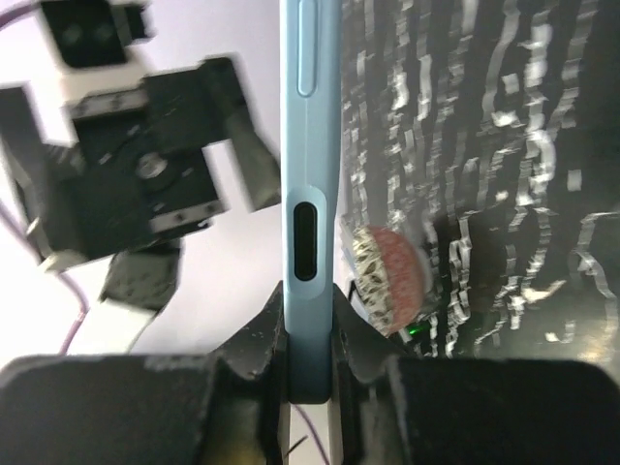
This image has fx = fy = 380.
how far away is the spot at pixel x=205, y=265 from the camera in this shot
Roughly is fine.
78 cm
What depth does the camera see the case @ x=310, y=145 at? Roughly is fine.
8 cm
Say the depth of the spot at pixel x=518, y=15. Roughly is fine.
20 cm
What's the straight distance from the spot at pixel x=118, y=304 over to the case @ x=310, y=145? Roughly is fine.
34 cm
